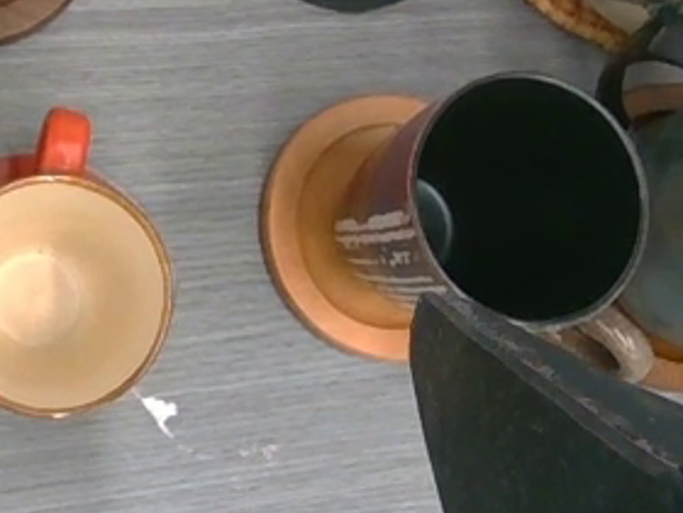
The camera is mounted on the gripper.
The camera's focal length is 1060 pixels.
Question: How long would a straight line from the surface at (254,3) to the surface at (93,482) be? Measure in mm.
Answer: 168 mm

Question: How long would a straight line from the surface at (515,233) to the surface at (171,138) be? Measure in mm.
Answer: 112 mm

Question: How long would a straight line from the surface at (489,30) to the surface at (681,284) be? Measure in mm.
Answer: 110 mm

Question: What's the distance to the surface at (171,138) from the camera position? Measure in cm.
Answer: 34.6 cm

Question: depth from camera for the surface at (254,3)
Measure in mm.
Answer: 360 mm

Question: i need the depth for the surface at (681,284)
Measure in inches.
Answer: 13.9 in

